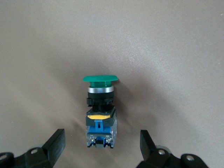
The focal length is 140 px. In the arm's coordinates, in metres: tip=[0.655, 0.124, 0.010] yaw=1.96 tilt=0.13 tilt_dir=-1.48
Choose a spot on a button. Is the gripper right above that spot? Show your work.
Button: at (100, 115)
Where the gripper would land: (103, 133)
Offset right in the picture: about 0.003 m
Offset up in the picture: about 0.030 m
Picture right, in the arm's axes = (cos(yaw), sin(yaw)) = (cos(1.96), sin(1.96)) = (-0.379, 0.925)
Picture up, in the arm's axes = (-sin(yaw), cos(yaw)) = (-0.925, -0.379)
Move = offset right * picture right + offset up * picture up = 0.003 * (-0.379, 0.925) + 0.030 * (-0.925, -0.379) = (-0.029, -0.009) m
Target = tip + move = (0.655, 0.124) + (-0.029, -0.009) = (0.626, 0.115) m
Length of the move = sqrt((-0.029)^2 + (-0.009)^2) = 0.030 m
Lined up (within 0.02 m)? 0.030 >= 0.02, so no
